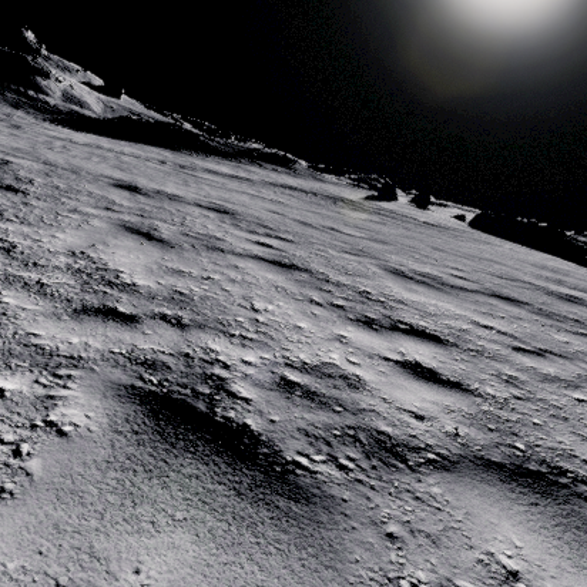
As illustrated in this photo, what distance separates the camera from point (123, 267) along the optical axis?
13.8 feet

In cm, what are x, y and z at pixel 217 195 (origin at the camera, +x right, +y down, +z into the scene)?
(-207, -271, 1249)

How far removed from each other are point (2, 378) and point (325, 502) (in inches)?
61.1

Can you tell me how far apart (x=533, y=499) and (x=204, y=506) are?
1.59m

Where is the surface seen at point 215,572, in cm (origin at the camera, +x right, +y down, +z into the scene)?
(-24, 85, 145)

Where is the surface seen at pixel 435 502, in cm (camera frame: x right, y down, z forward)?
(63, 91, 202)

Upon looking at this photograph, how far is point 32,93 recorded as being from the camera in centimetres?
4626

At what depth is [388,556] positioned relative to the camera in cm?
166

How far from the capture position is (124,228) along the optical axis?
577cm

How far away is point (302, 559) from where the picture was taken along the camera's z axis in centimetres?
157

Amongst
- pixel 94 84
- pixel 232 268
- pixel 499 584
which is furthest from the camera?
pixel 94 84

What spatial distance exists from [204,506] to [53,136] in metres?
21.8

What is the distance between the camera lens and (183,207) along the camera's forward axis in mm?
8813

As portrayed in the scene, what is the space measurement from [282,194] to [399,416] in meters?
17.0

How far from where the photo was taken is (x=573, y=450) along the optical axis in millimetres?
2804

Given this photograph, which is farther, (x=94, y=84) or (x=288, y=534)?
(x=94, y=84)

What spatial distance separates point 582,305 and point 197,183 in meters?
11.4

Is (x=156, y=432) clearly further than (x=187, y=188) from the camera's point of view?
No

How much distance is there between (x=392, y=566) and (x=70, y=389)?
1.58 metres

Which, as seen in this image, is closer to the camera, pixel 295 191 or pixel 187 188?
pixel 187 188

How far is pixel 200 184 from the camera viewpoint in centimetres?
1456

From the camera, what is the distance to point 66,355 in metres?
2.49

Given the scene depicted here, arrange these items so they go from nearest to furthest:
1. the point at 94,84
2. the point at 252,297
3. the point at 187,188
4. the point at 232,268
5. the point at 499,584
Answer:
the point at 499,584
the point at 252,297
the point at 232,268
the point at 187,188
the point at 94,84
